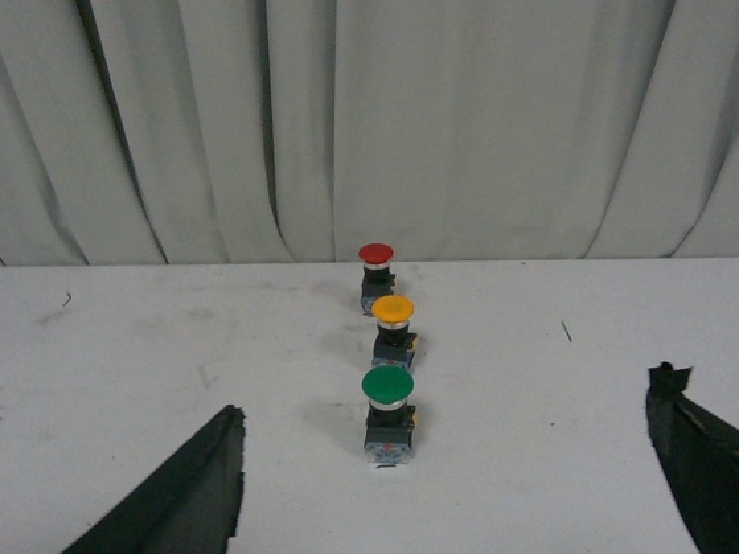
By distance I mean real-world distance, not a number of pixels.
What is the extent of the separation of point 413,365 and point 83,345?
353 millimetres

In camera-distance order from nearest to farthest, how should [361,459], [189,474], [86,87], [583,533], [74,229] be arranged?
[189,474] → [583,533] → [361,459] → [86,87] → [74,229]

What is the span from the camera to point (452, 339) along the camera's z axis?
55.4 centimetres

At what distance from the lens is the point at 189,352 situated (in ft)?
1.81

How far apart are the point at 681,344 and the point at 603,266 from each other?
17.1cm

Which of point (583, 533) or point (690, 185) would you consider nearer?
point (583, 533)

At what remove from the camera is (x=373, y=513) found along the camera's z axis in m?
0.37

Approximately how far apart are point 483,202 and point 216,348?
1.160ft

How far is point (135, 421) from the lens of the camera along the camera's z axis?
466 mm

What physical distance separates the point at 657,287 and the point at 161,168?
613 millimetres

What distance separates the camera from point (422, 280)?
2.169 ft

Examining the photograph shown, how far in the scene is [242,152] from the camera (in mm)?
603

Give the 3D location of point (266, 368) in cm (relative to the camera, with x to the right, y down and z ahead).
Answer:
(-10.2, 9.1, 52.5)

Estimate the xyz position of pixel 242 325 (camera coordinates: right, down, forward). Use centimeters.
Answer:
(-14.1, 5.5, 58.8)

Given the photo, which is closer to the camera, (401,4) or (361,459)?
(361,459)

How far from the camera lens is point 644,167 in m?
0.60

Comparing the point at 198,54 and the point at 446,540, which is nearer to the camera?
the point at 446,540

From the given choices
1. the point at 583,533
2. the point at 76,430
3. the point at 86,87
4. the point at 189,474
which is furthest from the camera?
the point at 86,87

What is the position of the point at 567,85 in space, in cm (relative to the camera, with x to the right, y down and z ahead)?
(21.0, -20.3, 55.4)

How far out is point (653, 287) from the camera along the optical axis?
63.1cm

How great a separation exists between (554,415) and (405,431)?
0.15m

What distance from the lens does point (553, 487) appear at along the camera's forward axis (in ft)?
1.27

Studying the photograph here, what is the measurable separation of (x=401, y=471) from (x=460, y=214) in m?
0.35
